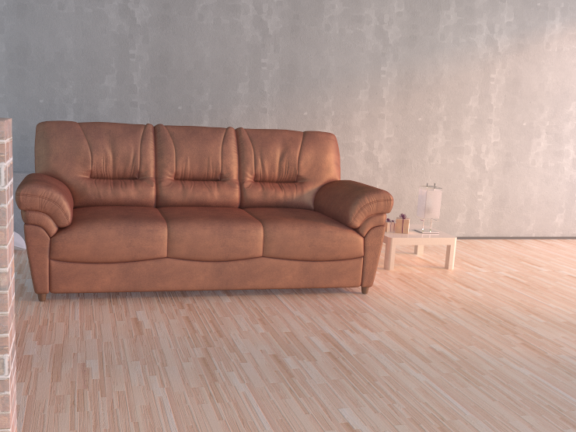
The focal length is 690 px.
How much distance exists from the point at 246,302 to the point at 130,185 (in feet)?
3.65

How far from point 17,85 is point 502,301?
3.76 m

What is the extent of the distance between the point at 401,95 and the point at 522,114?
1221 mm

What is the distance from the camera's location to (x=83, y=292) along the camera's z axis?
3.78 m

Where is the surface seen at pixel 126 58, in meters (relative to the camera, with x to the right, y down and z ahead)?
(-1.25, -1.21, 5.30)

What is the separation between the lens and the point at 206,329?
3456 millimetres

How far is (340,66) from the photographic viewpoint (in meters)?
5.81

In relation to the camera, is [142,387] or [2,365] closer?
[2,365]

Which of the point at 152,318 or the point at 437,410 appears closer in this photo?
the point at 437,410

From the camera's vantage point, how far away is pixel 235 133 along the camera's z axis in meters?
4.73

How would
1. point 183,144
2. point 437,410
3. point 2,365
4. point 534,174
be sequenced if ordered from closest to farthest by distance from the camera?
point 2,365 → point 437,410 → point 183,144 → point 534,174

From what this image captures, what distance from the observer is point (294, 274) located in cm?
412

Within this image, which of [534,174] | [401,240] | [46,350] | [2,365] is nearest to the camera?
[2,365]

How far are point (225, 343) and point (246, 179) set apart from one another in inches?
63.8

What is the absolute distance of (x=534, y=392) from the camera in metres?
2.92

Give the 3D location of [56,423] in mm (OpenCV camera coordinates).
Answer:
(-810, 724, 2362)

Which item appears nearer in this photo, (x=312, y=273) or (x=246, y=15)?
(x=312, y=273)

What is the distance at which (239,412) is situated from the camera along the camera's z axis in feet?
8.35

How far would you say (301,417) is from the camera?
2537 mm

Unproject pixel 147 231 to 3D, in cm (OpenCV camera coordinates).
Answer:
(-78, 9, 381)

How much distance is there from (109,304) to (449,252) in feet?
8.41

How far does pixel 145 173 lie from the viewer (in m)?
4.44

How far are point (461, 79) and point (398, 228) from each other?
1.77 m
